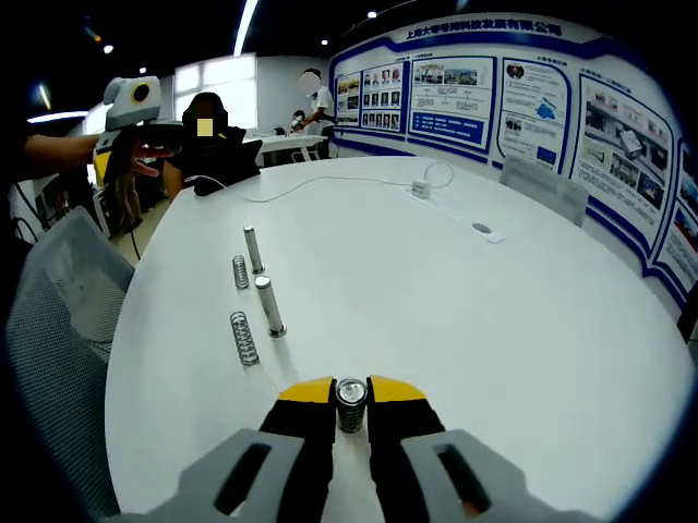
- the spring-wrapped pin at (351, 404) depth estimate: 9.4cm
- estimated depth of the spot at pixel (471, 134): 177.7cm
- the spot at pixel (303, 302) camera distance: 22.1cm
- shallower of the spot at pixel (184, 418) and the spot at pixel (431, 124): The spot at pixel (184, 418)
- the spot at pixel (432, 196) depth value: 50.7cm
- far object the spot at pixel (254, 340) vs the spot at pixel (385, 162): The spot at pixel (385, 162)
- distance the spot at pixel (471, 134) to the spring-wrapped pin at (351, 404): 249.1cm
